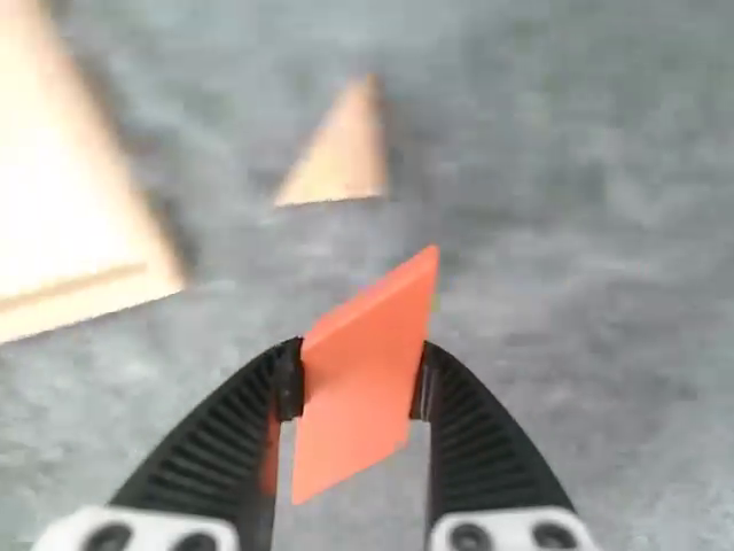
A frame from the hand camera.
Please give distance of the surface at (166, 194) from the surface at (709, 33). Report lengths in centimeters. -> Best guess: 16.6 centimeters.
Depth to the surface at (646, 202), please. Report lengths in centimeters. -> About 16.2 centimeters from the camera.
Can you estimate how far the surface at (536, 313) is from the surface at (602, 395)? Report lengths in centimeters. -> roughly 4.3 centimeters
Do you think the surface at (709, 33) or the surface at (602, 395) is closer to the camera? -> The surface at (709, 33) is in front.
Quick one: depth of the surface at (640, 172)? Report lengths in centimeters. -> Maybe 15.9 centimeters.
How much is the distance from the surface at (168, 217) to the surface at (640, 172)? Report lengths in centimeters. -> Roughly 14.8 centimeters in a straight line.
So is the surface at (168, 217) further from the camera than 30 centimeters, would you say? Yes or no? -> no
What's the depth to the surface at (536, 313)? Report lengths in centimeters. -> Roughly 17.7 centimeters from the viewpoint.
